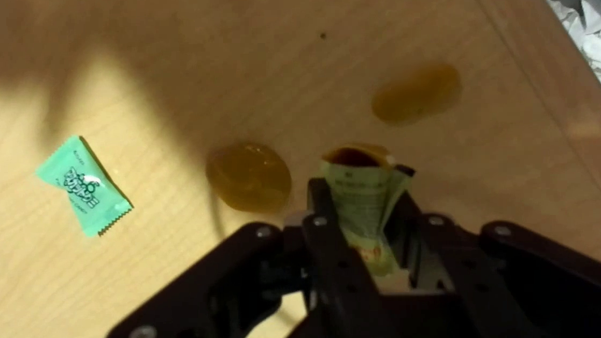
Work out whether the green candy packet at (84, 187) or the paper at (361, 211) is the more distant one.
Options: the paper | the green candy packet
the green candy packet
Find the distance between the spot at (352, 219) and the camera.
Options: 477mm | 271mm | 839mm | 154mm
154mm
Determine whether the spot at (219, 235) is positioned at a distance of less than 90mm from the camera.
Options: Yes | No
No
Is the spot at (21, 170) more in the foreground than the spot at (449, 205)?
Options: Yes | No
No
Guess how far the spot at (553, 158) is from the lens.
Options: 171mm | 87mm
171mm
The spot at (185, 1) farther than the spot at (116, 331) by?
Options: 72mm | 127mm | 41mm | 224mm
127mm
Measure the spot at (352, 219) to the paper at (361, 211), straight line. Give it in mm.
5mm
